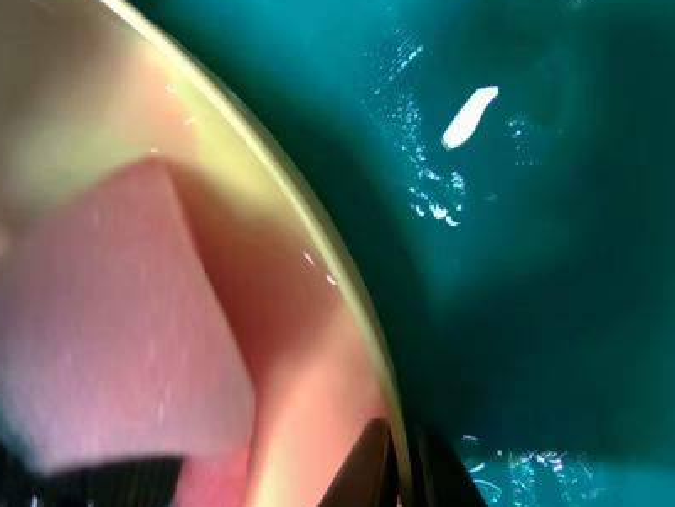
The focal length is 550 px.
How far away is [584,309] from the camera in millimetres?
79

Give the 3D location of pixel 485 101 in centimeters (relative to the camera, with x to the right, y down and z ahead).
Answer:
(2.1, -2.1, 7.5)

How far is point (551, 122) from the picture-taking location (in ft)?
0.24

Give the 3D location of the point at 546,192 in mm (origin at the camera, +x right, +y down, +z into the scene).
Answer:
(30, -9, 76)

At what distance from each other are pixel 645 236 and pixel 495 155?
24mm

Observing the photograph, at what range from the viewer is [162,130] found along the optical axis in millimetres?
89

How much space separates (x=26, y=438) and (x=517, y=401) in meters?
0.07

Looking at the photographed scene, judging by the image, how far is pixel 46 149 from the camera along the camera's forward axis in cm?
9.7

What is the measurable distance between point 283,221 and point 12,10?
0.05 metres

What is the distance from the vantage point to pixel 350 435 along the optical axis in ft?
0.31

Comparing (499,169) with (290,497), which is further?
(290,497)

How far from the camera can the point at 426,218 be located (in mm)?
83

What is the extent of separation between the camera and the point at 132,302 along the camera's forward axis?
0.10 m

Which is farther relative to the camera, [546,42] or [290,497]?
[290,497]

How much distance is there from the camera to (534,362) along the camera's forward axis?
0.09 m

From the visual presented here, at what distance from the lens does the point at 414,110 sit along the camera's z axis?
0.258 feet

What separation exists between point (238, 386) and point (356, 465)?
31 mm

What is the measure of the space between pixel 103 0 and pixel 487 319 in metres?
0.08

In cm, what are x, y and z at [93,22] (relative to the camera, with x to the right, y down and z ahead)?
(-3.7, -3.5, 8.7)

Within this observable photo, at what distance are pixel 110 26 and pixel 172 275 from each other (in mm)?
40

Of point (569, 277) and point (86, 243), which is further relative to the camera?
point (86, 243)
